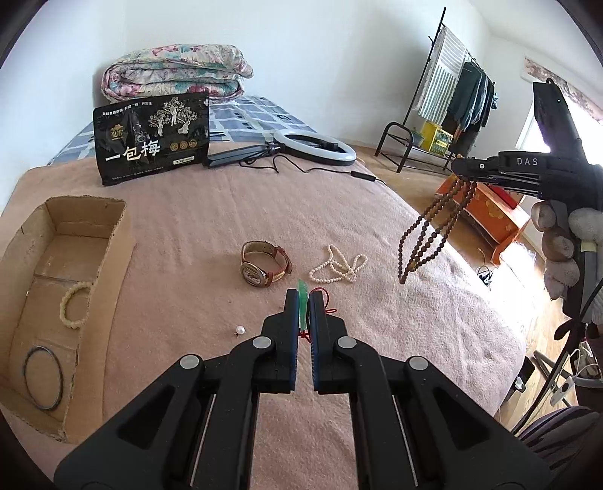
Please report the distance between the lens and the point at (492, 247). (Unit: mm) The point at (492, 247) sits about 1264 mm away.
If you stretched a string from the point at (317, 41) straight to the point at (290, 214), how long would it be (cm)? Close to 165.6 cm.
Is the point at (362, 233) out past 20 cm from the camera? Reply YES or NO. YES.
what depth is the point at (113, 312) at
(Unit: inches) Roughly 6.5 in from the viewpoint.
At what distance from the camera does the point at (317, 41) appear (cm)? Somewhere near 124.8 cm.
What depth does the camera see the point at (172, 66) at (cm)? 69.7 cm or so.
